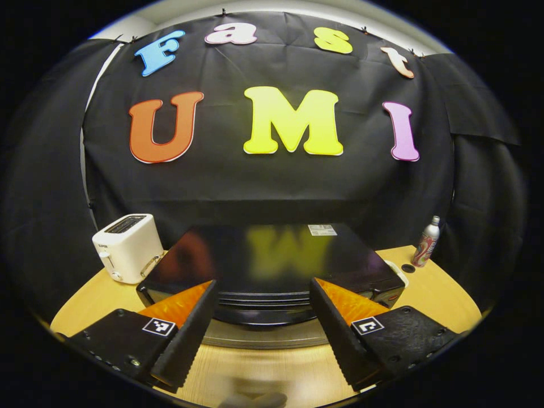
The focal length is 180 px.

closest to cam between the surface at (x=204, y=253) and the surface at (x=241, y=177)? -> The surface at (x=204, y=253)
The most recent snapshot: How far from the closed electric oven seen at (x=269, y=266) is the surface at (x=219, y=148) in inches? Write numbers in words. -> Seventeen inches
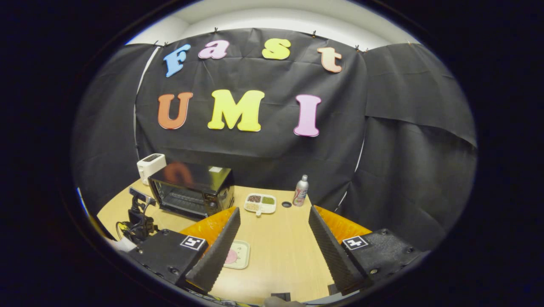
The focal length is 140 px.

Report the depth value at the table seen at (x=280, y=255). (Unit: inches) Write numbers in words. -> Fourteen inches
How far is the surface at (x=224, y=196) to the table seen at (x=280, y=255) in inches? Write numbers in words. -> Thirteen inches
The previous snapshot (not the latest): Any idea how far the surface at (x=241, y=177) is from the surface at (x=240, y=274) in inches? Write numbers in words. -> Fifteen inches
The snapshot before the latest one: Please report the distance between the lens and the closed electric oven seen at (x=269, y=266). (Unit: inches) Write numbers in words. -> Eight inches
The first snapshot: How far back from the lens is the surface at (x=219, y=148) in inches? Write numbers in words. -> Twenty inches
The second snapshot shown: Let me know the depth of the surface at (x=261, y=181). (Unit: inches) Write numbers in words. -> Thirty-five inches
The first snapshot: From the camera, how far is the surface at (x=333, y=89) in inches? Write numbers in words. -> Twenty inches
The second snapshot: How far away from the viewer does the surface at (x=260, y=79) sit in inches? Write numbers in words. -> Twenty-eight inches
